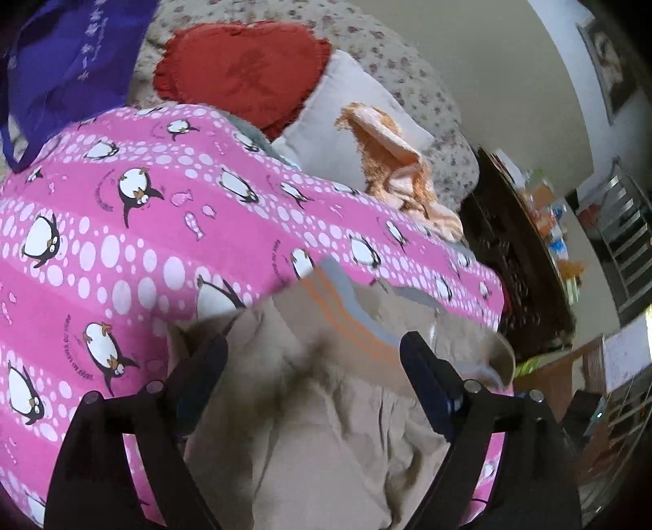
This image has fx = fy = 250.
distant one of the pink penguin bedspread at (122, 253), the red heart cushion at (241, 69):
red heart cushion
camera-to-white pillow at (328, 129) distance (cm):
52.1
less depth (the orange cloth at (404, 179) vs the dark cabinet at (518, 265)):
orange cloth
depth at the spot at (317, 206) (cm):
34.6
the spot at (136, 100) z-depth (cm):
33.6
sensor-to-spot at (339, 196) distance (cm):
38.7
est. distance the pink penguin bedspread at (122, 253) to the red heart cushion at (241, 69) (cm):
49.4
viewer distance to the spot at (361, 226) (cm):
36.6
